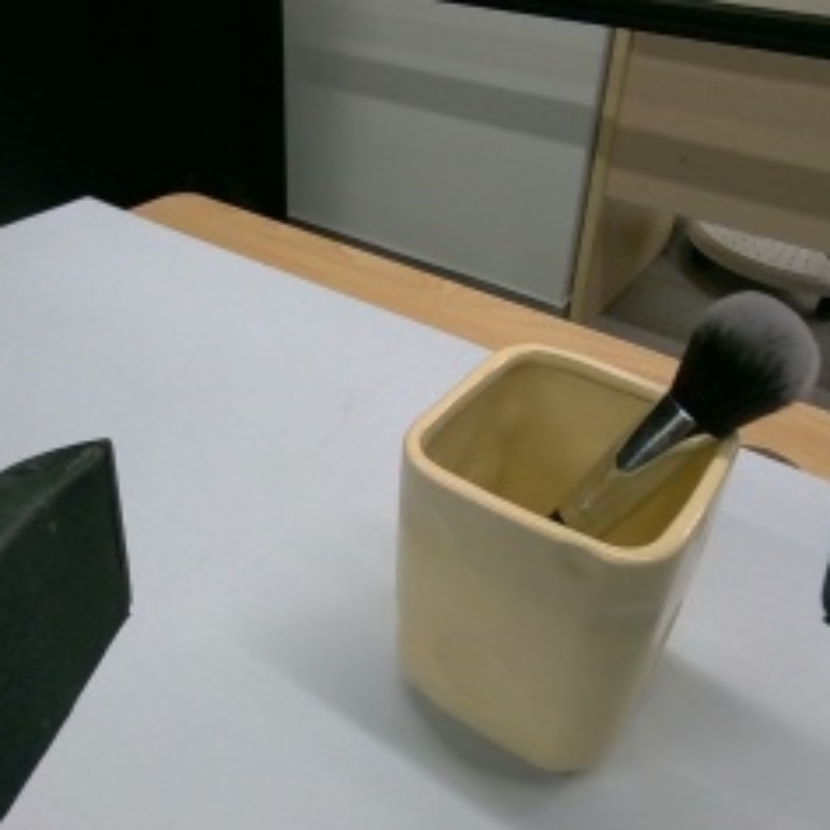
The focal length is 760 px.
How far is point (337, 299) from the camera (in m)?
0.508
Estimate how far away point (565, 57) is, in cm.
136.6
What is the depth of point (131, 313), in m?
0.486
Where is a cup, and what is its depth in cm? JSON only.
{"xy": [555, 562], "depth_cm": 19.2}
